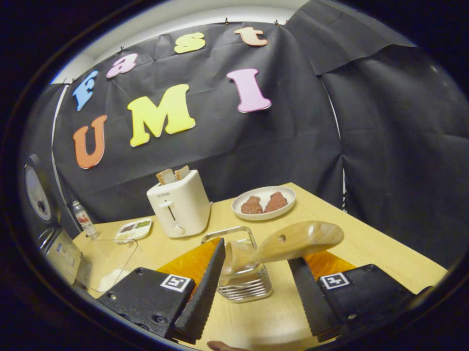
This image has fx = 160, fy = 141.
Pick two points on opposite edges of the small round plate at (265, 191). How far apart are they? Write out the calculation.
Real size ~ 19.4 cm
Edges: (232, 209), (296, 197)
Apparent size = sqrt((296 - 232)**2 + (209 - 197)**2) = 65 px
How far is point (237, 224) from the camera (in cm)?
39.4
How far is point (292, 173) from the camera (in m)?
0.751
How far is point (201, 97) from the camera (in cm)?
64.1
